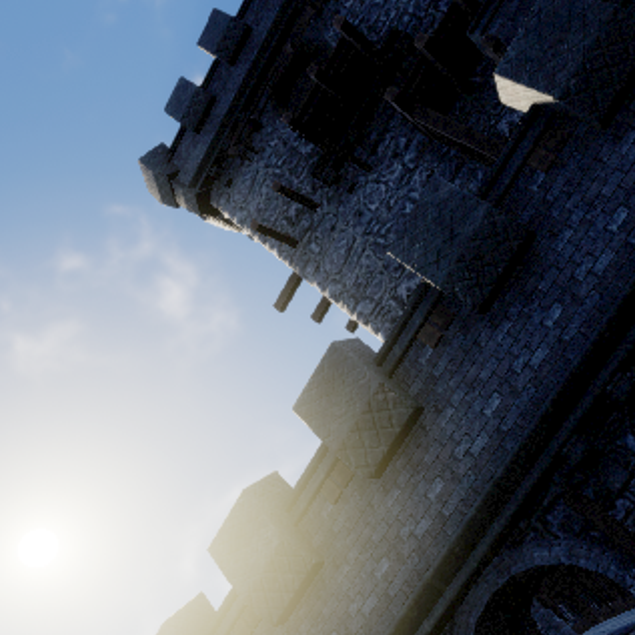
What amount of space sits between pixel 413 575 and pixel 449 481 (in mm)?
1478

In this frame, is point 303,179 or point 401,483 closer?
point 401,483

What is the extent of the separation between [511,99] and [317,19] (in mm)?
12480

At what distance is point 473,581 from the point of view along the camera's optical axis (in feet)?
28.9

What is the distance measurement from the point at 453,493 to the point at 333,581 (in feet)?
8.42

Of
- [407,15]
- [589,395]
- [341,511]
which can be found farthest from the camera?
[407,15]

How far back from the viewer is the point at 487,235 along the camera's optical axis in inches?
351

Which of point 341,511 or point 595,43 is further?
point 341,511

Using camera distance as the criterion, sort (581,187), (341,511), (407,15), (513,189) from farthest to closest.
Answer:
1. (407,15)
2. (341,511)
3. (513,189)
4. (581,187)

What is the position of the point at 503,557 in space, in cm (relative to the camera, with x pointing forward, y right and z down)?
(866, 264, 336)

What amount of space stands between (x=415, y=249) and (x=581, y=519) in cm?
445

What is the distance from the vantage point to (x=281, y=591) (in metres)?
10.1

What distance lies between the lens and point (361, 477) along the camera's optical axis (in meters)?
10.00

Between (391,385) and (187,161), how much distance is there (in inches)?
610

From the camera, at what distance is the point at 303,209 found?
19.3 m

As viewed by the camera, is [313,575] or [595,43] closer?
[595,43]

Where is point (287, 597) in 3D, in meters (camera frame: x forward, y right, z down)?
(10.10, -0.44, 4.46)

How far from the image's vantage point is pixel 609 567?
25.5 feet

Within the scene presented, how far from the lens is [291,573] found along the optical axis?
1008 centimetres

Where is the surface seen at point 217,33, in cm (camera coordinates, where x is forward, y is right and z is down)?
(2203, -320, -943)

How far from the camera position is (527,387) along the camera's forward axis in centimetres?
854

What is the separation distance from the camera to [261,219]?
66.8ft

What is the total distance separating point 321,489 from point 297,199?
9981 millimetres
